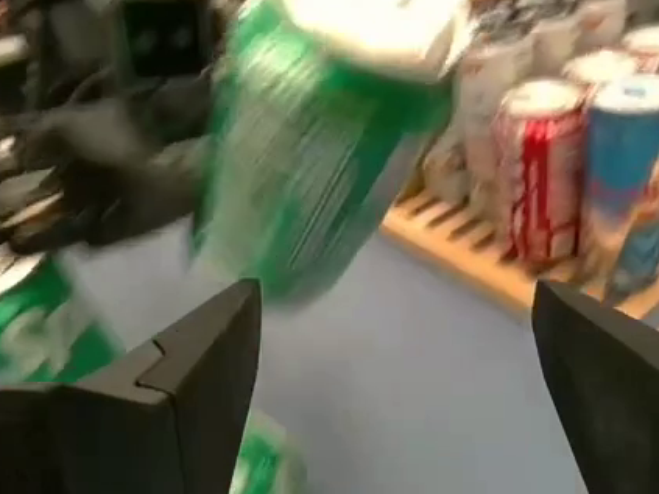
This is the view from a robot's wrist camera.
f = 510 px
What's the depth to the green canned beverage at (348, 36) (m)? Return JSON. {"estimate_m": 0.126}
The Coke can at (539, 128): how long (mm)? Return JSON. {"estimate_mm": 136}
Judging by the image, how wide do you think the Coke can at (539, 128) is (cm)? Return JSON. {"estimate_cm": 5.5}
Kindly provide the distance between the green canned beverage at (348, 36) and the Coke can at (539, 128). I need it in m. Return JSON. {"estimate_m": 0.235}
